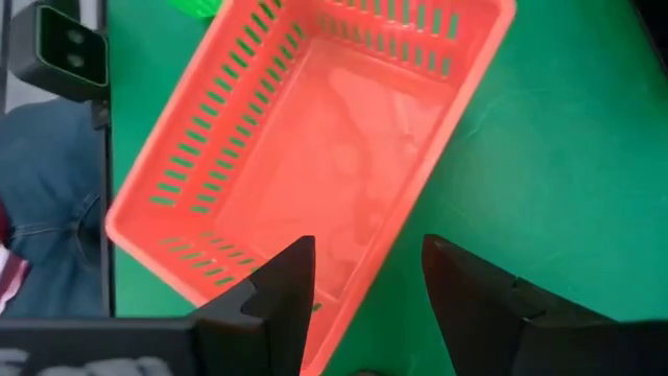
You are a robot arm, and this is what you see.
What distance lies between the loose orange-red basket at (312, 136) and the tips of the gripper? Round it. About 4 inches.
